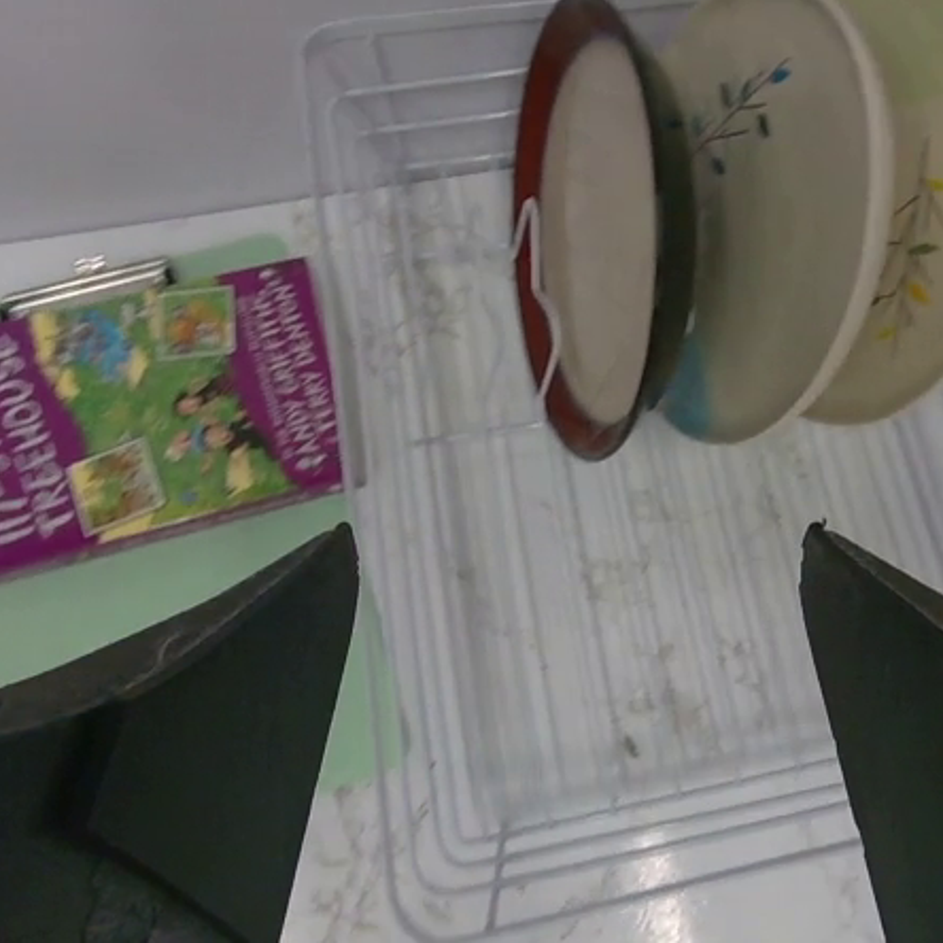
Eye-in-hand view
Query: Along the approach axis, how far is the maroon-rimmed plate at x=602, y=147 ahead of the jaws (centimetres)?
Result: about 25 cm
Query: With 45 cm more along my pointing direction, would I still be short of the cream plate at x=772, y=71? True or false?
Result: false
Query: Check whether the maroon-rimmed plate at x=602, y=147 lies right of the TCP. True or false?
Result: true
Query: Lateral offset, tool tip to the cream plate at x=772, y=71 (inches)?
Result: 3 in right
